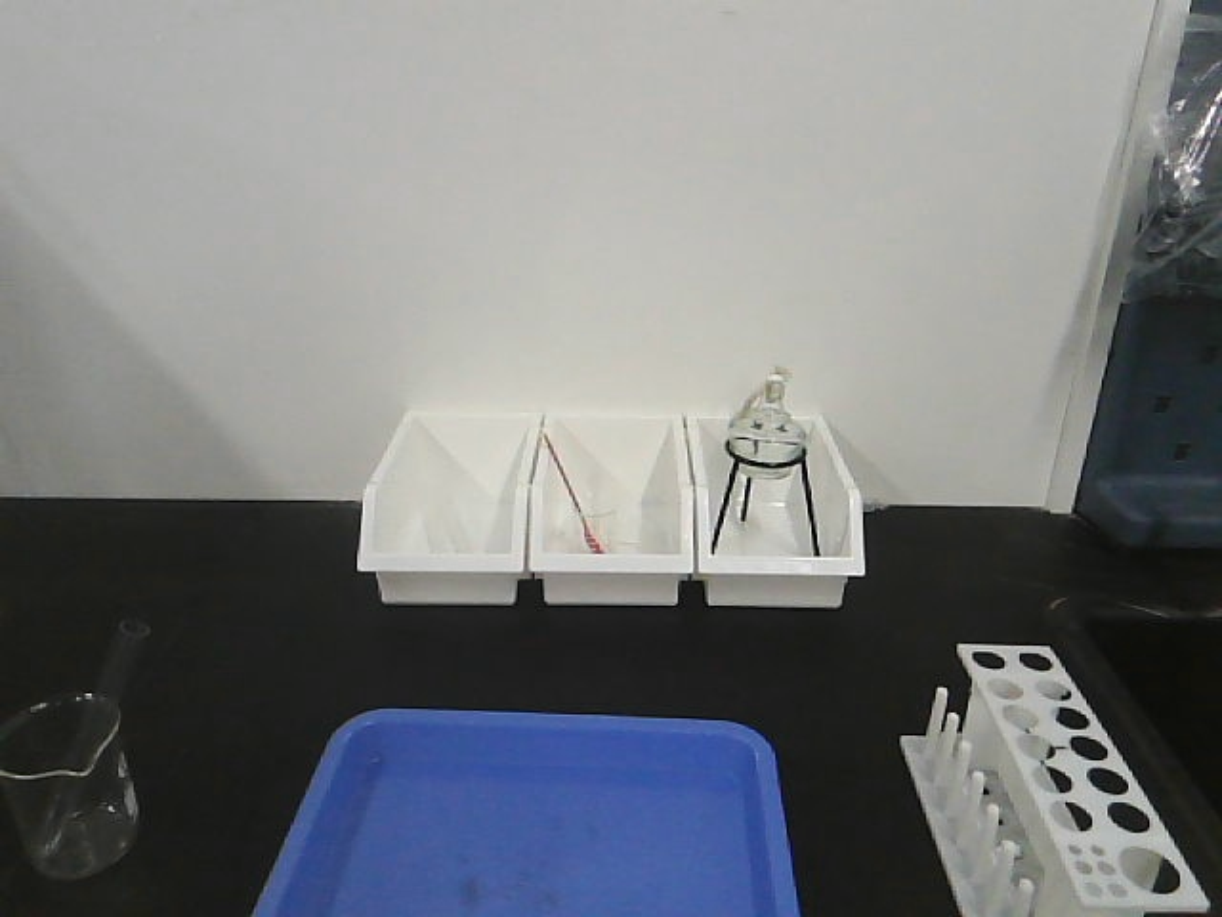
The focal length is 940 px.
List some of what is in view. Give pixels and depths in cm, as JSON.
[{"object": "grey drying pegboard", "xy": [1154, 472], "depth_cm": 103.8}, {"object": "small glass beaker in bin", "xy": [596, 518], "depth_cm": 104.3}, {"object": "plastic bag of pegs", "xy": [1177, 241], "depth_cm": 87.5}, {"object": "black wire tripod stand", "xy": [816, 541], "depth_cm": 99.4}, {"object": "glass alcohol lamp", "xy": [768, 447], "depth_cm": 94.0}]
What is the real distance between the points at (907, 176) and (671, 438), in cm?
36.5
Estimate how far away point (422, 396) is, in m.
1.05
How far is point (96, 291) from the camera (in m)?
1.01
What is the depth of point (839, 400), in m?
1.04
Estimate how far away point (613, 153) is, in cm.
93.9
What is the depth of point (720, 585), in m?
0.89
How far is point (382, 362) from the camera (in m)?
1.03
